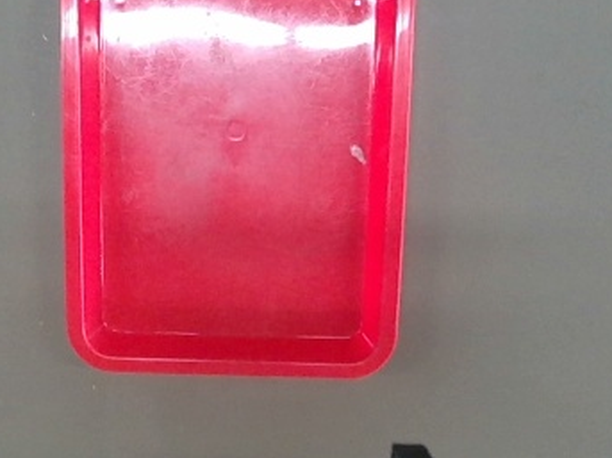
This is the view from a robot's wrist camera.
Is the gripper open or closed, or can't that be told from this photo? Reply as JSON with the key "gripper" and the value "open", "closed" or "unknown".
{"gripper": "unknown"}
Between the tray at <231, 161> and the point at <562, 4>, what's the distance? No need to be exact.
0.29 m
From this vantage point, how far off is the point at <154, 193>? No need to be exact.
0.56 m
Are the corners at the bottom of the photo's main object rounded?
Yes, they are rounded.
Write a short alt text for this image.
An empty red plastic tray with a shiny, scuffed surface sits on a plain grey surface.
Taking 0.4 m as the threshold, is the tray at <231, 161> beyond it from the camera? Answer yes or no.
Yes
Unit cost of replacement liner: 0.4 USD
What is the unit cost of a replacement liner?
A replacement liner costs 0.4 USD per unit.
